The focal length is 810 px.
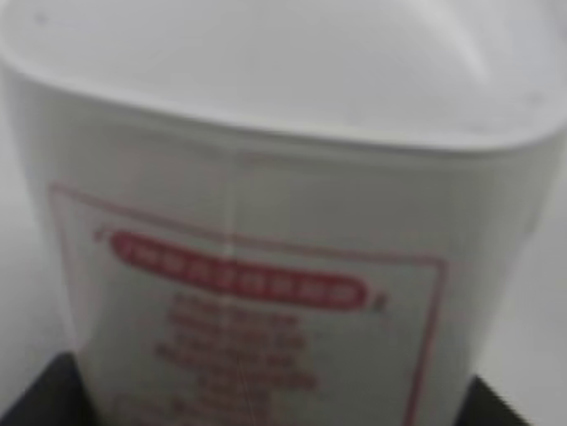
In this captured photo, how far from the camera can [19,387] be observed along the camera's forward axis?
0.487ft

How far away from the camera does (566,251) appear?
0.184 metres

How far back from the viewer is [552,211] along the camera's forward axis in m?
0.193

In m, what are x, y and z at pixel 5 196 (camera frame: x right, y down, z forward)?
(-0.063, -0.004, 0.182)

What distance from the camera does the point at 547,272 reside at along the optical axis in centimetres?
17.9

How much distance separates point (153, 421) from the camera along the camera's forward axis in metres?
0.096

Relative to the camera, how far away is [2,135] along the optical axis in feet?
0.647

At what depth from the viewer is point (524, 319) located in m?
0.170

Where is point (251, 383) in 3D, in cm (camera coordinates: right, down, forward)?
(-0.3, 1.8, 8.7)

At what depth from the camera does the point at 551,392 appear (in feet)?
0.518

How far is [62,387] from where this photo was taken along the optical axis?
0.105 metres

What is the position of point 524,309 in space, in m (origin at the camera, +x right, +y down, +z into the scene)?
(0.049, 0.019, 0.171)
